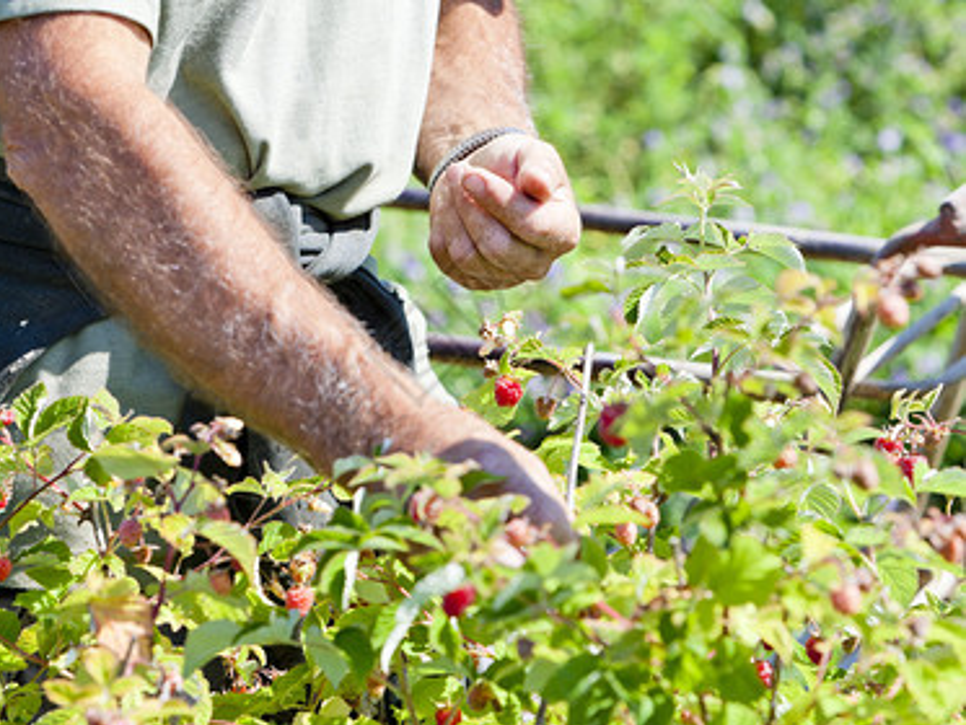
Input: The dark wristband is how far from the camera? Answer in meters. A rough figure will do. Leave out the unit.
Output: 1.8
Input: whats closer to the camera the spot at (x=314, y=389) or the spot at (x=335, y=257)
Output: spot at (x=314, y=389)
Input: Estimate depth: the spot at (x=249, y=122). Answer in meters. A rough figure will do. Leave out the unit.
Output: 1.6
